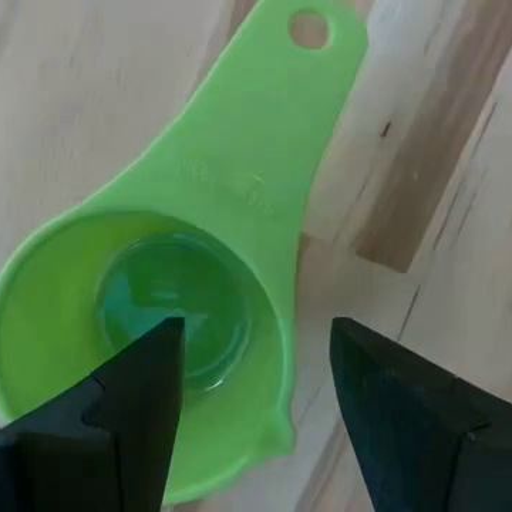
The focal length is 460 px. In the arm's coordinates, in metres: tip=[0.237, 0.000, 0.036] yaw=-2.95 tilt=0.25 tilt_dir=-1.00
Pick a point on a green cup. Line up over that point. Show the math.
Green cup: pixel (177, 246)
Going straight down, the gripper lands at: (264, 337)
Gap right in the image ~ -0.030 m
Gap up in the image ~ 0.019 m
Image right, in the arm's axes = (cos(yaw), sin(yaw)) = (cos(-2.95), sin(-2.95)) = (-0.982, -0.190)
Image up, in the arm's axes = (-sin(yaw), cos(yaw)) = (0.190, -0.982)
Move = gap right * image right + gap up * image up = -0.030 * (-0.982, -0.190) + 0.019 * (0.190, -0.982) = (0.033, -0.013) m
New position = tip + move = (0.237, 0.000) + (0.033, -0.013) = (0.270, -0.013) m
Length of the move = sqrt(0.033**2 + (-0.013)**2) = 0.035 m
Already lined up (within 0.02 m)? 0.035 >= 0.02, so no
